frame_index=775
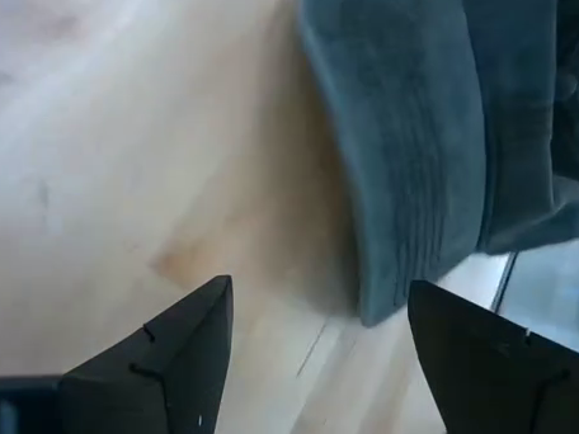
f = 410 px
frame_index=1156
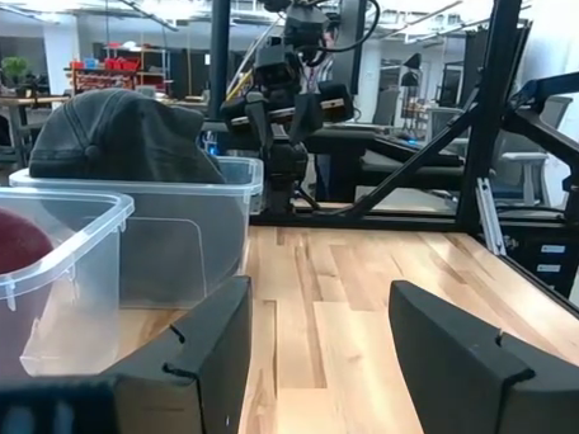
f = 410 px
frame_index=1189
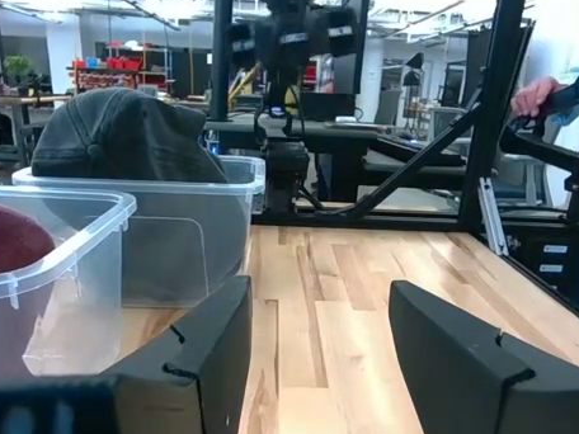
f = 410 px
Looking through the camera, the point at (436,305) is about 8.7 cm away.
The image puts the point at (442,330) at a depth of 7.7 cm.
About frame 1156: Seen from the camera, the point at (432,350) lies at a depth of 8.2 cm.
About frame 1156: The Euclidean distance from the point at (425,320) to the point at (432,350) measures 0.6 cm.
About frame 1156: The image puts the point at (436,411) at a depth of 8.1 cm.
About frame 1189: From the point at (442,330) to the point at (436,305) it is 1.0 cm.
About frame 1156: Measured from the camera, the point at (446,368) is 7.7 cm away.
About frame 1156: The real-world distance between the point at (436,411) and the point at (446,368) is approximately 1.1 cm.
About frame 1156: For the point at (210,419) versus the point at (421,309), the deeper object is the point at (421,309).
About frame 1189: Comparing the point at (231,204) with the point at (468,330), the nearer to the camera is the point at (468,330).
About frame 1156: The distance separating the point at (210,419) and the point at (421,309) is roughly 4.8 cm.
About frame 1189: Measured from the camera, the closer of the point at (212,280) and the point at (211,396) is the point at (211,396).
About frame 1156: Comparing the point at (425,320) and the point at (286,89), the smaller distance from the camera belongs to the point at (425,320).
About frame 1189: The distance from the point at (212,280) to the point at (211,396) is 50.5 cm.
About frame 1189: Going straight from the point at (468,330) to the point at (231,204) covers 45.2 cm.
